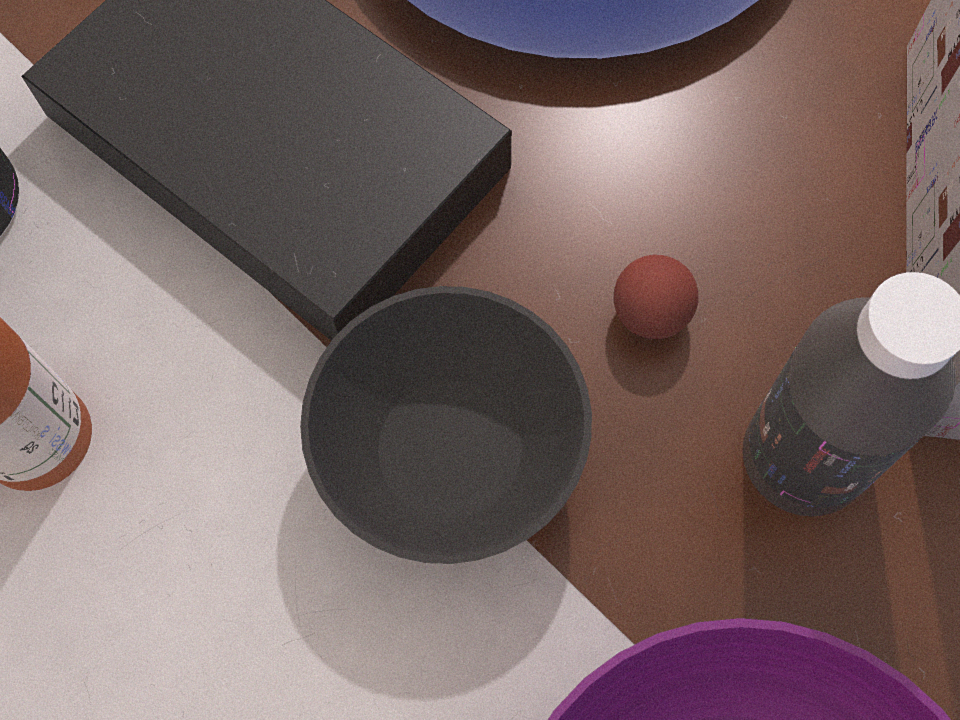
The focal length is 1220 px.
Tell me which of the ball @ column 656, row 296 and the surface at column 910, row 441 sits nearer to the lens.
Answer: The surface at column 910, row 441 is closer.
How far off is the bottle @ column 855, row 395 from whoever took this picture? A rough figure will do.
Answer: Around 39 centimetres.
How far into the scene is the box @ column 278, row 139, counting from the camera? A rough figure will do.
Answer: 52 centimetres.
How far does the box @ column 278, row 139 sit from the ball @ column 656, row 296? A rough figure will do.
Answer: They're about 17 centimetres apart.
